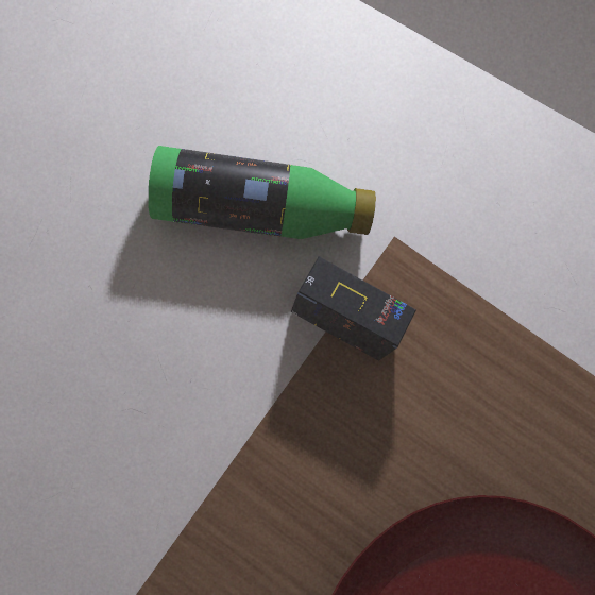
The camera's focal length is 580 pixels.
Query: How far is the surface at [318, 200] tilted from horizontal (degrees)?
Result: 27°
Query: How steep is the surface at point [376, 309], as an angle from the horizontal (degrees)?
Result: 0°
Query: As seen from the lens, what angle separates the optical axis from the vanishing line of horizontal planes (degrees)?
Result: 73°
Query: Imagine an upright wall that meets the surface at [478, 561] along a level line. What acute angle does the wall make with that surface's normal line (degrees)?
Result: 0°
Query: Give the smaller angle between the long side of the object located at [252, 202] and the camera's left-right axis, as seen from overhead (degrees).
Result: 6°
